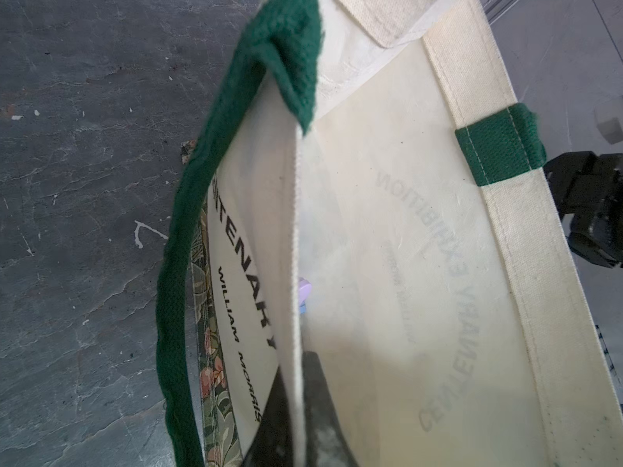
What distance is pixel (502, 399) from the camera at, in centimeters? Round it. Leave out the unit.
19
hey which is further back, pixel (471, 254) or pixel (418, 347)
pixel (418, 347)
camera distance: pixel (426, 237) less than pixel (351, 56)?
No
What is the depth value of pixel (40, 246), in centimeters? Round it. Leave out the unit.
20
